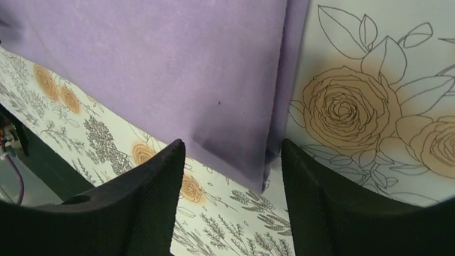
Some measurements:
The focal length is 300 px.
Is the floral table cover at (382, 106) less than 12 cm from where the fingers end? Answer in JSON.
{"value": true}
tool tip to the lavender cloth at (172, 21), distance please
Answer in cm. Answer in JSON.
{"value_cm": 6.7}
